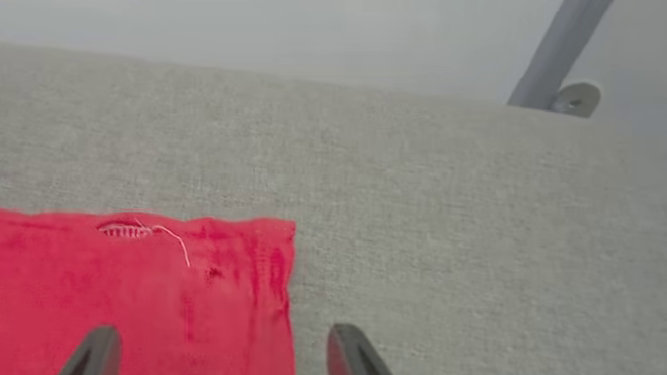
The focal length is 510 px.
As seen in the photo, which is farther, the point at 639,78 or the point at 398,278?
the point at 639,78

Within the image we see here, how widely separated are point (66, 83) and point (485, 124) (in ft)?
0.789

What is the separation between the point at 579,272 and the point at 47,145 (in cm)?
25.7

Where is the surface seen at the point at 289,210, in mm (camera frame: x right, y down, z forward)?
(-20, 11, 239)

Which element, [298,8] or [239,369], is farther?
[298,8]

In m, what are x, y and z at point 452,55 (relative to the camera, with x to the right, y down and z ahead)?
(0.100, -0.114, 0.498)

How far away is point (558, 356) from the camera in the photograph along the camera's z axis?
0.215 meters

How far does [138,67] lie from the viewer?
0.300 metres

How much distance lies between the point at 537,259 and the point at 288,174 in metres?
0.118

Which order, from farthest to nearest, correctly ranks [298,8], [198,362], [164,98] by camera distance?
[298,8] > [164,98] > [198,362]

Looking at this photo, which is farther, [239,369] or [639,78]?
[639,78]

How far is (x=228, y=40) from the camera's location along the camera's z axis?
1.520ft

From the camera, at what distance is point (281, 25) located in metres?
0.459

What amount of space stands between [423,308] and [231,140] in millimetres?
126

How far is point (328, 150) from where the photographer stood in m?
0.275

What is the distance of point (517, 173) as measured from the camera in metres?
0.294

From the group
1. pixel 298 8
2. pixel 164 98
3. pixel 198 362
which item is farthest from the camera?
pixel 298 8

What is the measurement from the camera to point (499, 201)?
0.274 metres

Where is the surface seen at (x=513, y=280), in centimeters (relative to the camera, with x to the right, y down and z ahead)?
(7.6, 4.1, 23.8)

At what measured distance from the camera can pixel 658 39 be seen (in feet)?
1.676

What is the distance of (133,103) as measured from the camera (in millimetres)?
273

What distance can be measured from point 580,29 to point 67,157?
433mm

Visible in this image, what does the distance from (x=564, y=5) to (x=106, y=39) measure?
384mm
